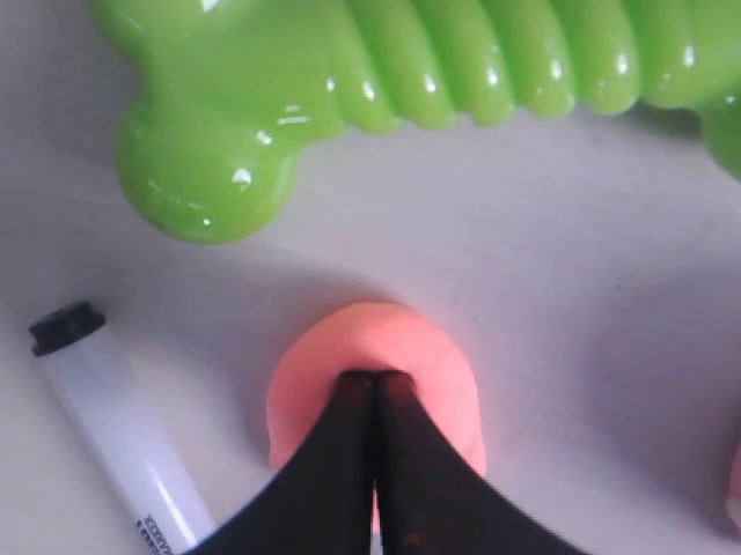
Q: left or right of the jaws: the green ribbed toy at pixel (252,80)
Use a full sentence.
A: With respect to the fingers, the green ribbed toy at pixel (252,80) is located on the left.
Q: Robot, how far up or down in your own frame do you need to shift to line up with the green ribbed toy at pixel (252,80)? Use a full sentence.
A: In the eye-in-hand camera, the up/down gap between the gripper's aim and the green ribbed toy at pixel (252,80) is 0.07 meters up.
